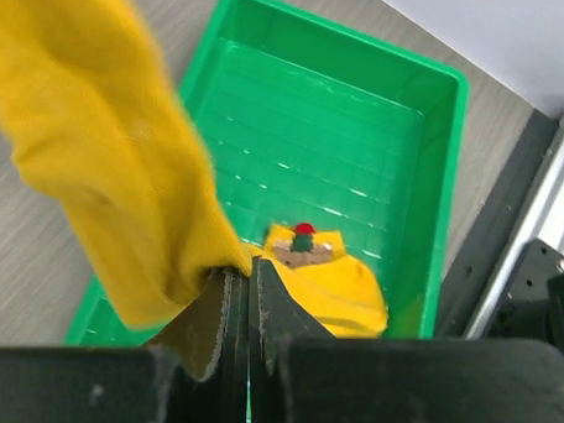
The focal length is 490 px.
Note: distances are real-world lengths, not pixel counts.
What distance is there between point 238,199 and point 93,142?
30.3 cm

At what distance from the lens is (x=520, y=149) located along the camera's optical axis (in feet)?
1.78

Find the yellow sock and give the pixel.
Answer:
(84, 119)

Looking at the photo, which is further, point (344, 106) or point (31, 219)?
point (344, 106)

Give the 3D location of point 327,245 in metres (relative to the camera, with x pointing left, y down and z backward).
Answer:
(-0.038, 0.029, -0.419)

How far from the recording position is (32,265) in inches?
14.72

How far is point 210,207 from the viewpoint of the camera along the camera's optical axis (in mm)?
127

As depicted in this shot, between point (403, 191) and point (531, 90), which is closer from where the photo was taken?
point (403, 191)

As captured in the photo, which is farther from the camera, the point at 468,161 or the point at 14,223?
the point at 468,161

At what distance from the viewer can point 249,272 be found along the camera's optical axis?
0.12 metres

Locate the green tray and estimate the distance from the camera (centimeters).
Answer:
[332,144], 47.6 centimeters

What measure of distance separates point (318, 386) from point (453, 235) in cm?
47.4

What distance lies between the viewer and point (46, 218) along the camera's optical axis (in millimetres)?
389

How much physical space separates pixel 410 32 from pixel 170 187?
50.2 cm

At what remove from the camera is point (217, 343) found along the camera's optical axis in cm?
7.9

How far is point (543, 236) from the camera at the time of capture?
1.627 feet

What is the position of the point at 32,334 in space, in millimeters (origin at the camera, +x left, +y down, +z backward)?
(189, 93, -357)

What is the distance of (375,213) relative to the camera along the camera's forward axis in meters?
0.46

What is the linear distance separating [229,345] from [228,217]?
13.64 inches
